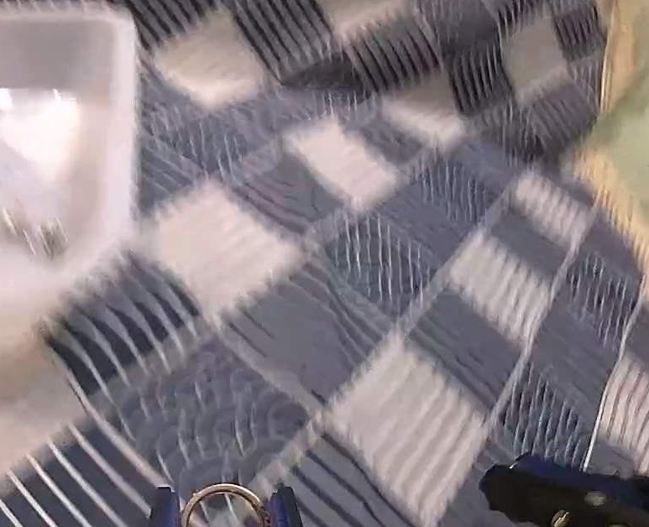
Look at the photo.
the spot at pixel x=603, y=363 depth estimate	0.346 m
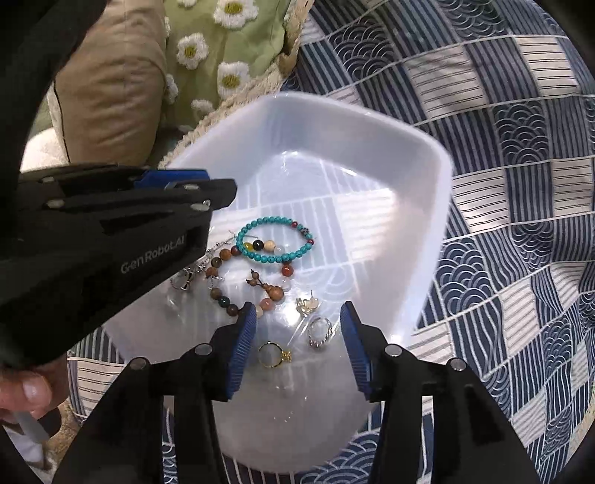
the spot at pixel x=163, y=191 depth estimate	0.073 m
